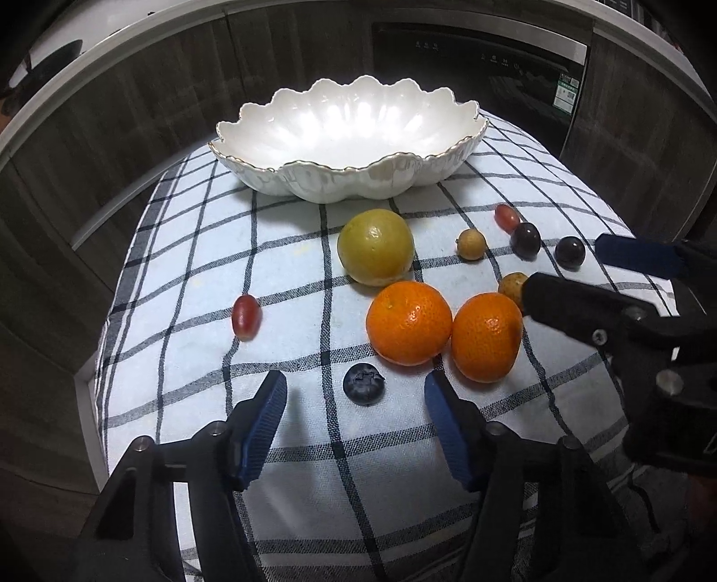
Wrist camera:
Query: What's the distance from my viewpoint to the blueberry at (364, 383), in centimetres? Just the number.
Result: 13.5
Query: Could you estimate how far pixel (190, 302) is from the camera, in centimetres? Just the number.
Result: 18.5
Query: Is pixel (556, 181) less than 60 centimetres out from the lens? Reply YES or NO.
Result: YES
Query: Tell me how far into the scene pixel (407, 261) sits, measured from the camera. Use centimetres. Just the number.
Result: 16.2
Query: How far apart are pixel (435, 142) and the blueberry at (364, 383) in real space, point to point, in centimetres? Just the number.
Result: 28.3
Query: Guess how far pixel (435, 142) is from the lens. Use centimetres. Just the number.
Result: 27.3
